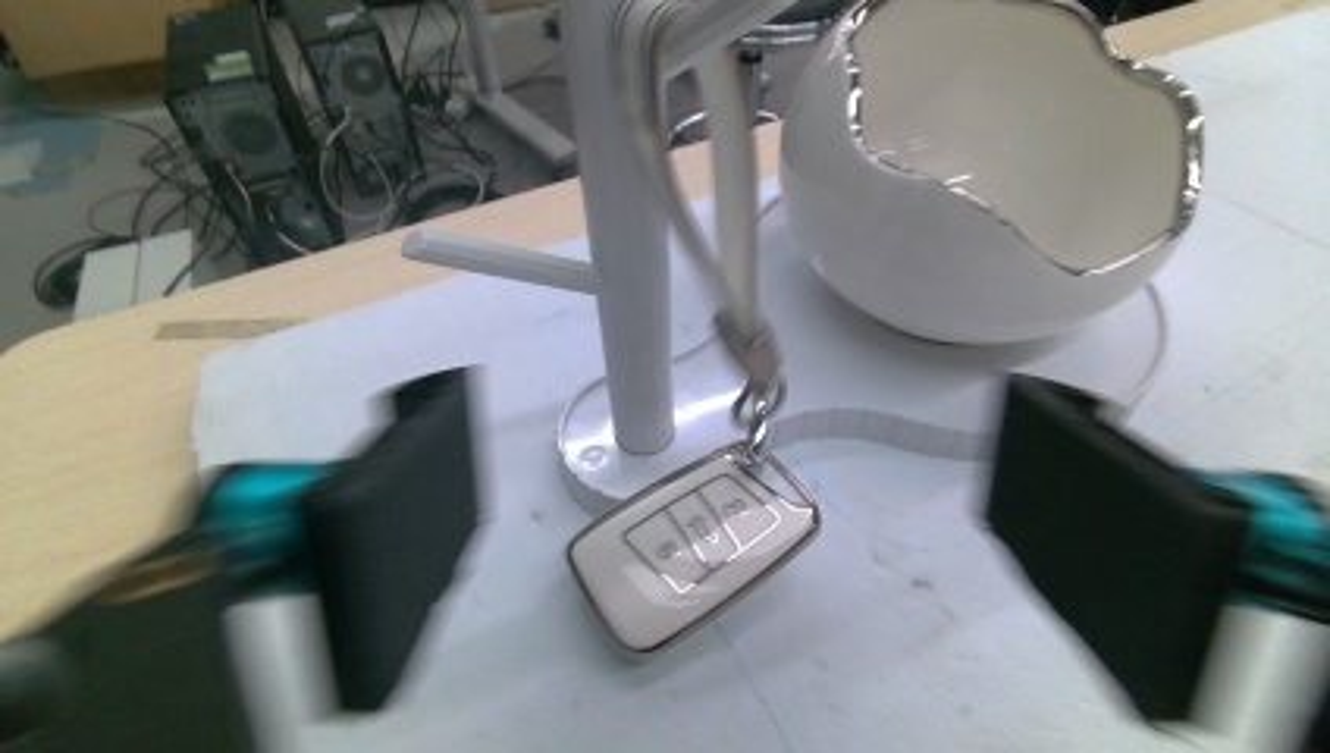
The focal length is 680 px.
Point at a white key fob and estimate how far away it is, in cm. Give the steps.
Position in the image: (682, 550)
Edges: (594, 608), (792, 476)
Span in the image = sqrt((792 - 594)**2 + (608 - 476)**2) = 238 px
True span ~ 7.1 cm
Distance from the camera = focal length * true span / span in the image = 680 * 7.1 / 238 = 20.3 cm
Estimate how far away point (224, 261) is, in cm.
137.4
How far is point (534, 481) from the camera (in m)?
0.232
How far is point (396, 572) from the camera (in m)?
0.074
